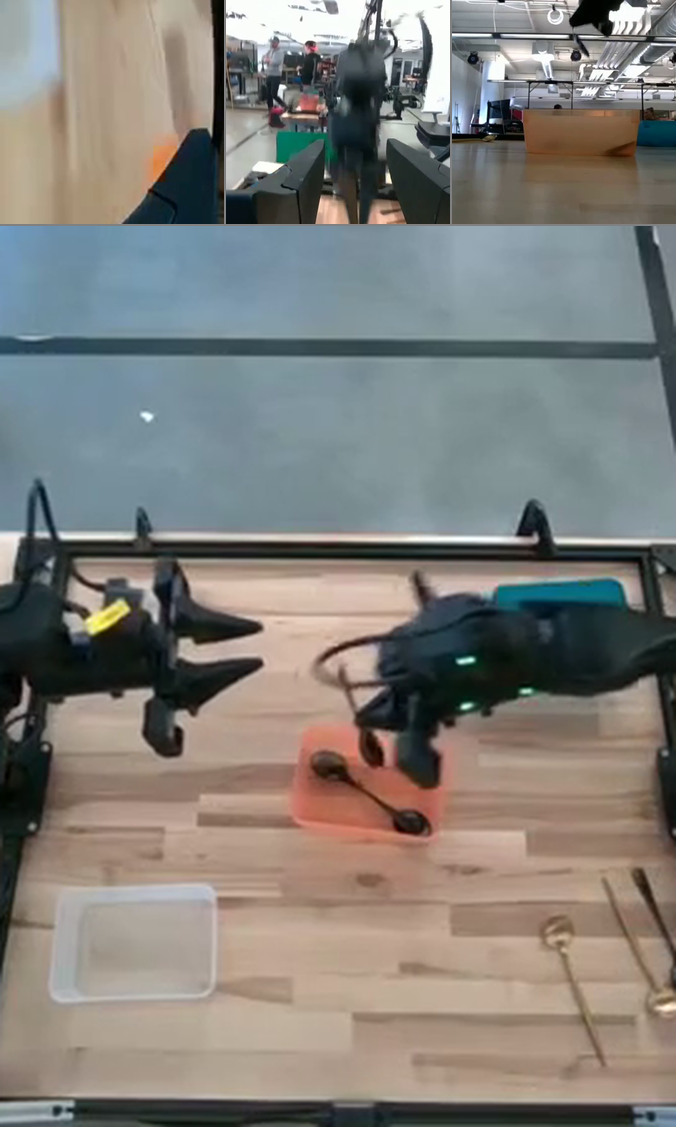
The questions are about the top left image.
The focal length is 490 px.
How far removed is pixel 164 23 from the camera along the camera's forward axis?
0.418 m

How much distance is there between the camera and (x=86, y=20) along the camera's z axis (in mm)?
447

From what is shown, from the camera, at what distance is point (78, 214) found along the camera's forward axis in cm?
37.7

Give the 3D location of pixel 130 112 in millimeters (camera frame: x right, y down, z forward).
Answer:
(16, -1, 396)

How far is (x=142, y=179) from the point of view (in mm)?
371

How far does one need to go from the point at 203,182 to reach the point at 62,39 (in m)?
0.380

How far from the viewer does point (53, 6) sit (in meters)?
0.464

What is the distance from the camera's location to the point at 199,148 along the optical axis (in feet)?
0.306

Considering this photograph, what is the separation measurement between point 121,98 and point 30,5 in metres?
0.142

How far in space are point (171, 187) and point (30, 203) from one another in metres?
0.330

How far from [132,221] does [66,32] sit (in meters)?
0.393

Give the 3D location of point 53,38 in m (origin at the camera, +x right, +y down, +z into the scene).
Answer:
(-0.051, -0.067, 0.448)

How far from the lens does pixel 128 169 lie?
37.8 cm

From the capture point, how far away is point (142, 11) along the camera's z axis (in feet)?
1.413

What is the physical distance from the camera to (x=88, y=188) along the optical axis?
0.383 metres

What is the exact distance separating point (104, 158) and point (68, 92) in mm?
70

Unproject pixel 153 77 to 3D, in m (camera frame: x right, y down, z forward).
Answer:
(0.036, -0.029, 0.401)
